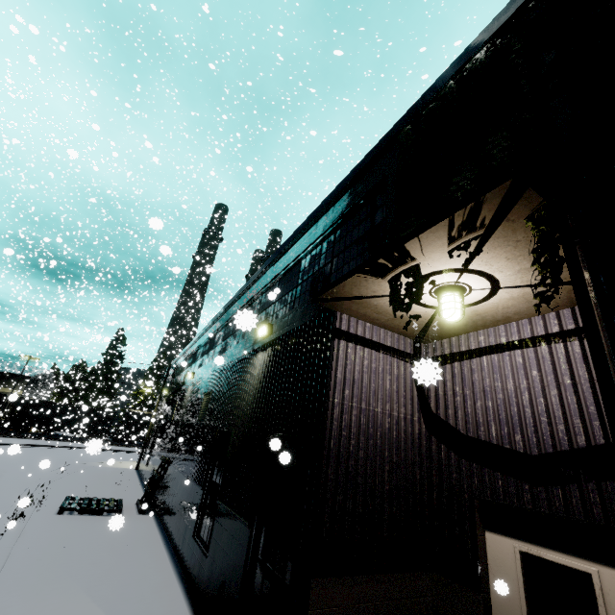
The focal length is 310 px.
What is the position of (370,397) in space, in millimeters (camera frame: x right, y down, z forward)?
(975, 1392, 4766)

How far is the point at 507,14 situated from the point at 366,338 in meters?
4.36

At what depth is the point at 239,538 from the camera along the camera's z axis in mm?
5402

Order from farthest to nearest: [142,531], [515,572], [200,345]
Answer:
[200,345] → [142,531] → [515,572]

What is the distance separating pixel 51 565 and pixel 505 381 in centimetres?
994

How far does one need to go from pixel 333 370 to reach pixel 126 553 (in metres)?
8.17

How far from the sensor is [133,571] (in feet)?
23.1

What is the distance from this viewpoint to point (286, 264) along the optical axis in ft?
26.0

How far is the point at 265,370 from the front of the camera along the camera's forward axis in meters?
6.87

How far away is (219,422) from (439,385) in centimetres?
615

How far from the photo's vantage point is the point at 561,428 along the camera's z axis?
362cm

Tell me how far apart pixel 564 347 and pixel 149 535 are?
38.9ft

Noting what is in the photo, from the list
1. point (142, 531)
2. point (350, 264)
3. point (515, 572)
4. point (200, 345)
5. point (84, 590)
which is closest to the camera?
point (515, 572)

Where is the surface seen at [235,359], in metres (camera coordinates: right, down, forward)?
(-2.15, 1.57, 9.24)

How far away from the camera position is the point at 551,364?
3910 millimetres

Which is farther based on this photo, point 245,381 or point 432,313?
point 245,381

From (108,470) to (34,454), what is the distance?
413 inches

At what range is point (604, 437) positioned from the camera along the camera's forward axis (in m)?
3.27

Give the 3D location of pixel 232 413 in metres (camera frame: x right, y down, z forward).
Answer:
(-1.95, 2.74, 7.95)

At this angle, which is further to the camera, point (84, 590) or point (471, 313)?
point (84, 590)

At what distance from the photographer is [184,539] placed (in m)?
8.03

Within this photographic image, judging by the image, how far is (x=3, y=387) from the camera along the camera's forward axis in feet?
148
